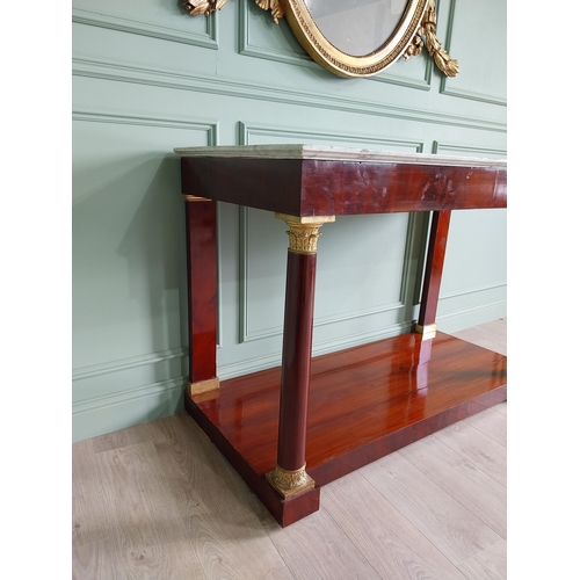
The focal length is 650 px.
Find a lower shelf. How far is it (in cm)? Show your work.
Position in the image: (350, 410)
Edge pixels: (218, 447), (506, 363)
Span in pixels = √((506 − 218)² + (447 − 363)²) = 300 px
Real span ≈ 91.3 cm
Distance from the camera = focal length × real span / span in pixels = 650 × 91.3 / 300 = 197.8 cm
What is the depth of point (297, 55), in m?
2.006
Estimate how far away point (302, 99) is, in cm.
205.5
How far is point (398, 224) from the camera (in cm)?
250.5
